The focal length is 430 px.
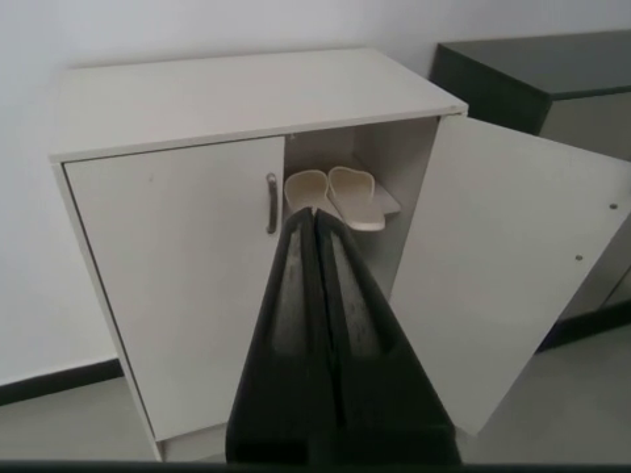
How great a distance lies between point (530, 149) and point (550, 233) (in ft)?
0.34

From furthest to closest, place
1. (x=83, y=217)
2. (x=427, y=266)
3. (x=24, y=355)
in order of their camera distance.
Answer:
1. (x=24, y=355)
2. (x=427, y=266)
3. (x=83, y=217)

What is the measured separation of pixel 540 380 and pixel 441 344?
0.49m

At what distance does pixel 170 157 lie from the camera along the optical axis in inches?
15.11

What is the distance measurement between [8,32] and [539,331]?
2.457ft

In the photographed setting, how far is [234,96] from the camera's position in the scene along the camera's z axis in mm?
462

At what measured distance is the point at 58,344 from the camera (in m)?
0.79

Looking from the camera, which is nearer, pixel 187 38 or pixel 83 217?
pixel 83 217

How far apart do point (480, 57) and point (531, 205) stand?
0.27 meters

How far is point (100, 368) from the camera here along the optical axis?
0.85 meters

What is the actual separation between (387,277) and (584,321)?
624 mm

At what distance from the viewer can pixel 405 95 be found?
19.68 inches

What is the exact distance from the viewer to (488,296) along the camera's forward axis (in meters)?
0.60

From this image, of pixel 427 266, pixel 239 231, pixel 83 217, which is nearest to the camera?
pixel 83 217

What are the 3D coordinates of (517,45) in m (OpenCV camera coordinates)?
(0.319, -0.304, 0.717)

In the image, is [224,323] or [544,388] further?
[544,388]

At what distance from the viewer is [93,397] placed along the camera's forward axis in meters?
0.84

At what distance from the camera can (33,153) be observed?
56.2 cm

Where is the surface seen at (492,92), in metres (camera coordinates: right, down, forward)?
(0.244, -0.200, 0.625)

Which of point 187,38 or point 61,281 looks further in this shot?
point 61,281

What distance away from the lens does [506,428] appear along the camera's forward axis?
945 millimetres

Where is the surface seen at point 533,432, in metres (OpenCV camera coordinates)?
(0.459, 0.418, 0.949)

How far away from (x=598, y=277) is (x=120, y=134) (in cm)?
95.1
